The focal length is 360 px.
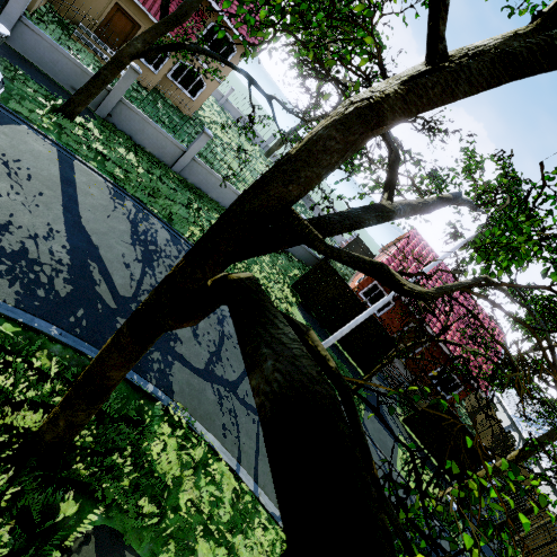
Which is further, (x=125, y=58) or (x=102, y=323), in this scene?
(x=125, y=58)

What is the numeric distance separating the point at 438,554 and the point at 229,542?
5544mm

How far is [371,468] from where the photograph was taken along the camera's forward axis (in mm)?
2830

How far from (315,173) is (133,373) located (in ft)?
22.5

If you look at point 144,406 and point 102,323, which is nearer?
point 144,406

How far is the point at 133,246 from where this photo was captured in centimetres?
1116

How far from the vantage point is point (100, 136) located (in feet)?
45.2

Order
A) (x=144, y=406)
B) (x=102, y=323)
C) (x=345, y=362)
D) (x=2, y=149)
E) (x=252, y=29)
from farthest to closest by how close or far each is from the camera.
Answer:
1. (x=345, y=362)
2. (x=2, y=149)
3. (x=102, y=323)
4. (x=144, y=406)
5. (x=252, y=29)

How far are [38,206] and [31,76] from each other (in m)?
6.96

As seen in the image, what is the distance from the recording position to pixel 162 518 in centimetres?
651

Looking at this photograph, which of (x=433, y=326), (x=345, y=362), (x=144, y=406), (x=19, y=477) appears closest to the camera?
(x=19, y=477)

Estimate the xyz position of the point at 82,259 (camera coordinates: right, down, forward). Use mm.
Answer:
(-4793, -463, 9194)

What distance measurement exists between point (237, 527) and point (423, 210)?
23.3 feet

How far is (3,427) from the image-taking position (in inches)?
225

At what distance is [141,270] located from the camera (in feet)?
35.1

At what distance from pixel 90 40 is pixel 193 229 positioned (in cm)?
1288

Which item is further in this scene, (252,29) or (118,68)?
(118,68)

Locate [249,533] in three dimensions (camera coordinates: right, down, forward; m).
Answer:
(-0.57, 5.29, 7.61)

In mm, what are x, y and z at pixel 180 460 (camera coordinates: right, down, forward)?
(-1967, 3729, 7578)

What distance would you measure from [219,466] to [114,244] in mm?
6576

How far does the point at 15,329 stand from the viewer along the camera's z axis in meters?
6.84

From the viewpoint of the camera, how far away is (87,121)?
555 inches

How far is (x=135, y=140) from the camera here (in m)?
16.3
